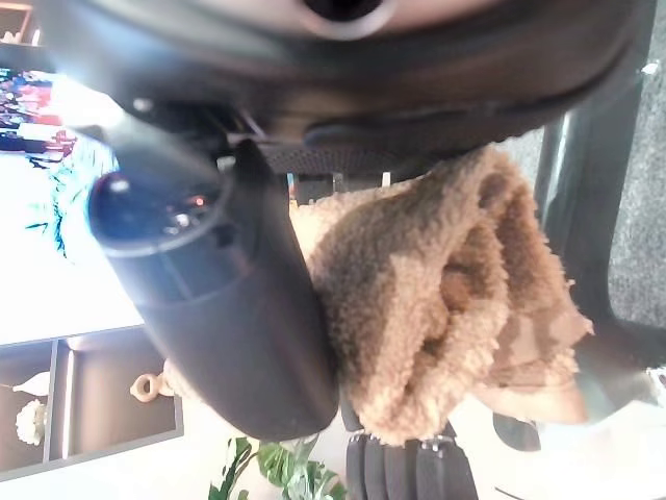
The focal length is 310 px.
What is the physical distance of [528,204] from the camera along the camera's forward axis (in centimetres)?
7.8

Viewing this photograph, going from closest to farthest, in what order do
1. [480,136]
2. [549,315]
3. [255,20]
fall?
[255,20] → [480,136] → [549,315]

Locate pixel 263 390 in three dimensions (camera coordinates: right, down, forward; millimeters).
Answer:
(-16, 31, 73)

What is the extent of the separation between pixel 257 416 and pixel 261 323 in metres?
0.027

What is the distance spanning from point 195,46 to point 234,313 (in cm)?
4.5

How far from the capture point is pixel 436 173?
7.3 centimetres

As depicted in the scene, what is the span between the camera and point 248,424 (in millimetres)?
79

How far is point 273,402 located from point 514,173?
0.256 ft

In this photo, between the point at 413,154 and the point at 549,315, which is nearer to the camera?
the point at 413,154

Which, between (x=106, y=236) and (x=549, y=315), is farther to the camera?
(x=549, y=315)

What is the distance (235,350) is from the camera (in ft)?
0.223

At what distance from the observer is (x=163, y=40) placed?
0.045m

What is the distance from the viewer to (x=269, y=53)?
0.047 meters

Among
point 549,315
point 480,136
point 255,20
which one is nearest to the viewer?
point 255,20

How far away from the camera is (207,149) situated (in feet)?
0.184

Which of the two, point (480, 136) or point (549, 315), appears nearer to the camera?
point (480, 136)

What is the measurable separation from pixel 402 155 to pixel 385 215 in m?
0.014

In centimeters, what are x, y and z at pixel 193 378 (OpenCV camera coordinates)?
(-3.1, 2.7, 7.2)

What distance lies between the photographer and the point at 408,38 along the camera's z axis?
0.045 metres

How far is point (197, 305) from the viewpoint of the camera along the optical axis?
0.061 metres

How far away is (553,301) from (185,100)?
0.351 feet

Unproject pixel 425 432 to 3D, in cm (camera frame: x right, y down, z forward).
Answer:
(2.1, 3.9, 7.1)

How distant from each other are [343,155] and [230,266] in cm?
3.4
